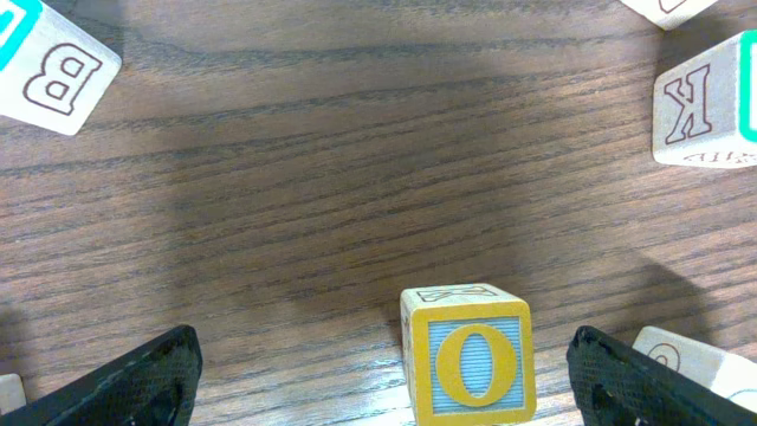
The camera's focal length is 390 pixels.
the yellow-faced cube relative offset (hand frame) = 21 mm right, 9 mm up, 1 mm forward.
